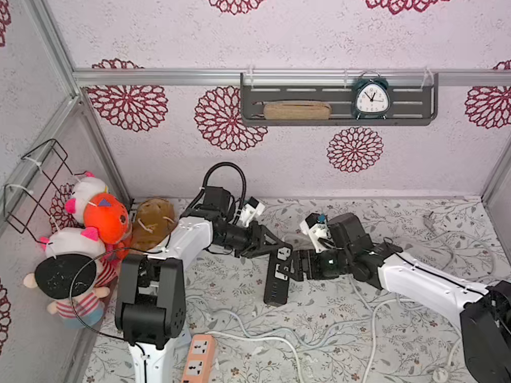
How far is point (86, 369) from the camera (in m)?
0.890
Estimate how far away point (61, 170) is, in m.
0.870
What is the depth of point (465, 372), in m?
0.886
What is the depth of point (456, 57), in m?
0.931
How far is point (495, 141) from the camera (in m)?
1.120
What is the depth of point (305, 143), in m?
1.128
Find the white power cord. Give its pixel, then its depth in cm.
(292, 344), 92.1 cm
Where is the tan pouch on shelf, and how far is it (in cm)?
(275, 109), 90.1 cm
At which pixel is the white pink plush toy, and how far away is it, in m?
(88, 187), 0.971 m
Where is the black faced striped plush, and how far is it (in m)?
(77, 285), 0.796 m
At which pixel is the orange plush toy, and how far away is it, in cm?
(107, 220), 92.1 cm
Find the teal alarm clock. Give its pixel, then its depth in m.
(371, 97), 0.915 m
